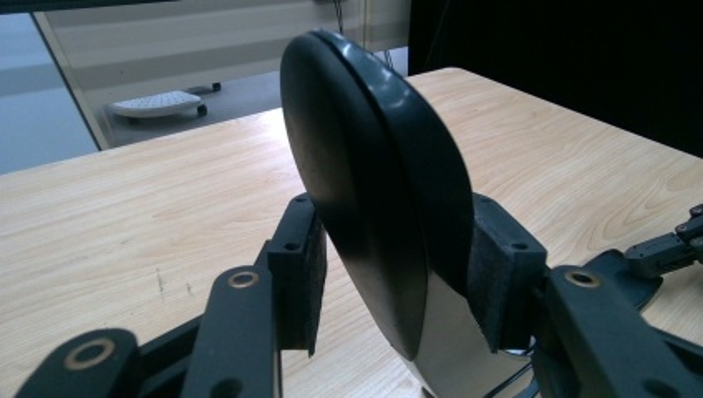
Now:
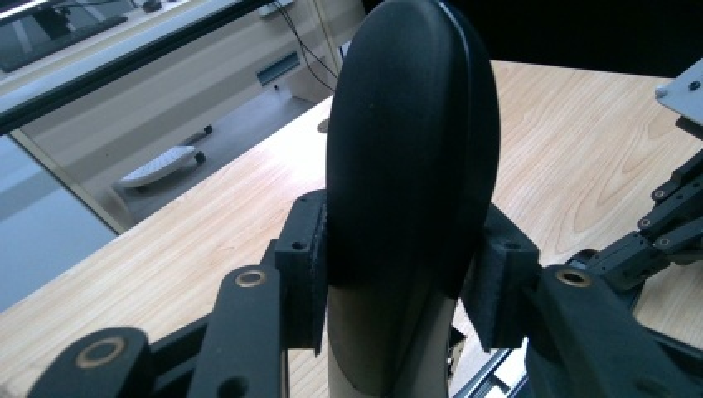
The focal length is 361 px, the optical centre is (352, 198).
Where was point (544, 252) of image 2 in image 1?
[577, 248]
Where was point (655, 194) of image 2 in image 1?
[693, 210]
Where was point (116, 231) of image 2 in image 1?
[100, 147]
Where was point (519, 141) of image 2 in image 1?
[560, 163]
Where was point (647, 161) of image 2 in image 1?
[665, 205]
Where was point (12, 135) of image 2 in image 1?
[35, 16]
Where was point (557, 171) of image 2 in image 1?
[591, 193]
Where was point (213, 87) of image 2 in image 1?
[245, 45]
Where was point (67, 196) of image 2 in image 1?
[67, 97]
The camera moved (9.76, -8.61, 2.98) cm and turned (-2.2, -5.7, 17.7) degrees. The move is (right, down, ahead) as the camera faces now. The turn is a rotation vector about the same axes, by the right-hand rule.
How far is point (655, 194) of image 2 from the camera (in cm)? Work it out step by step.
In image 1: (693, 210)
Lens distortion: small
Corrected for the turn = (693, 210) rotated by (2.2, 5.7, -17.7) degrees = (753, 75)
Parallax in y = 75 − 194 = -119 px
Pixels from centre = 75 − 198 = -123 px
Depth = (focal length × move down − pixels from centre × move ahead) / parallax = (361 × (-8.61) − (-123) × 2.98) / (-119) = (-3108.21 − (-366.54)) / (-119) = -2741.67 / (-119) = 23.0 cm
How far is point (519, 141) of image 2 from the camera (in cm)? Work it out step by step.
In image 1: (560, 163)
Lens distortion: small
Corrected for the turn = (560, 163) rotated by (2.2, 5.7, -17.7) degrees = (588, 75)
Parallax in x = 588 − 519 = 69 px
Pixels from centre = 588 − 352 = 236 px
Depth = (focal length × move right − pixels from centre × move ahead) / parallax = (361 × 9.76 − 236 × 2.98) / 69 = (3523.36 − 703.28) / 69 = 2820.08 / 69 = 40.9 cm
